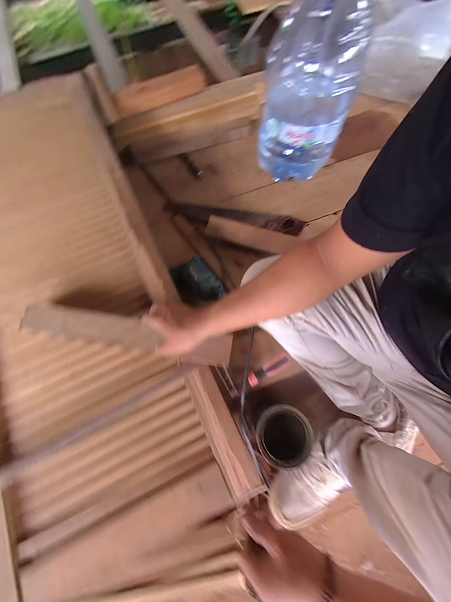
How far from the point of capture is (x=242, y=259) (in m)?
0.649

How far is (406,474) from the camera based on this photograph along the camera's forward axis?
24.3 centimetres

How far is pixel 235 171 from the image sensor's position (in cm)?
76.1

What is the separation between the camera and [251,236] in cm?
63.2

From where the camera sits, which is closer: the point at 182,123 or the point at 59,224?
the point at 59,224

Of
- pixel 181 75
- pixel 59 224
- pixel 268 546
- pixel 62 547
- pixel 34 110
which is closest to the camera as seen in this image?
pixel 268 546

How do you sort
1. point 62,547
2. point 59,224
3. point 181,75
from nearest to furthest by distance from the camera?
1. point 62,547
2. point 59,224
3. point 181,75

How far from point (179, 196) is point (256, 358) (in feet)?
2.077

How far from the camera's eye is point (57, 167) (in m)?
0.601

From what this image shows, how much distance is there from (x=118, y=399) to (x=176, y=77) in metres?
1.042

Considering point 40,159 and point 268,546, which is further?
point 40,159

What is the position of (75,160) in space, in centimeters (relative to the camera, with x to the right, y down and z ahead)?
(-44.0, -41.2, 59.8)

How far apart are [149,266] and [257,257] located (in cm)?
32.2

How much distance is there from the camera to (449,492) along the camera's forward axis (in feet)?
0.670

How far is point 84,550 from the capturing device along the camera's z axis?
0.356 metres

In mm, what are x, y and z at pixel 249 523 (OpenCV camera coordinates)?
(35, 321, 294)

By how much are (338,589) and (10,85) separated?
6.602ft

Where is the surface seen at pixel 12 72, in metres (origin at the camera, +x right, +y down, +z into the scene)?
(-1.051, -1.124, 1.005)

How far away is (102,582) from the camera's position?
0.387 metres

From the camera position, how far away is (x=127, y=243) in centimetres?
53.0

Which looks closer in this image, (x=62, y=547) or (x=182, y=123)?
(x=62, y=547)

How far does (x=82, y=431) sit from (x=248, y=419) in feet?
1.201

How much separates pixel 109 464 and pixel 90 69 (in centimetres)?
118.4
